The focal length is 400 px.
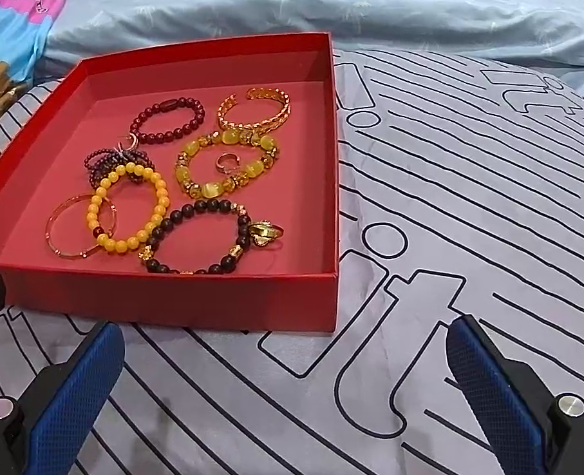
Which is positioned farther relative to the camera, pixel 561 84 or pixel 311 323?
pixel 561 84

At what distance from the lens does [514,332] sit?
0.179 metres

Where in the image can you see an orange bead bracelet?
[131, 205]

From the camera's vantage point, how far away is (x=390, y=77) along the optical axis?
0.336 metres

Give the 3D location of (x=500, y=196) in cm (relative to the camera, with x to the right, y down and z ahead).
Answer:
(13.7, -2.5, 23.6)

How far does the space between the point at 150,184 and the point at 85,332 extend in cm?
11.6

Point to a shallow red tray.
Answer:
(329, 179)

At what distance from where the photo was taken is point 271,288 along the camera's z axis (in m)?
0.158

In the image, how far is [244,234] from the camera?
22.6cm

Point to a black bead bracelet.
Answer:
(200, 237)

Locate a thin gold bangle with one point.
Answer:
(78, 227)

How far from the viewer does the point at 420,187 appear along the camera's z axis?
0.247 m

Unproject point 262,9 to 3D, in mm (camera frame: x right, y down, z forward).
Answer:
(-35, -272, 424)

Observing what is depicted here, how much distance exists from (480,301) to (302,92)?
0.226m

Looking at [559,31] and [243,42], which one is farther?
[559,31]

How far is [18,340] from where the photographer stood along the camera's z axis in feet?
0.638

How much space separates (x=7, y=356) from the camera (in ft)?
0.616

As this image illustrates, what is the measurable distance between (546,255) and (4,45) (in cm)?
66.2

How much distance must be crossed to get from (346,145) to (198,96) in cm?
14.9

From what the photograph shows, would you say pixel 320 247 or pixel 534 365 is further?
pixel 320 247

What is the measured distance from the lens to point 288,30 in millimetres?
441

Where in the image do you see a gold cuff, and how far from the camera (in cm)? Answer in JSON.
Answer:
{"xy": [255, 105], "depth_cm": 31.9}
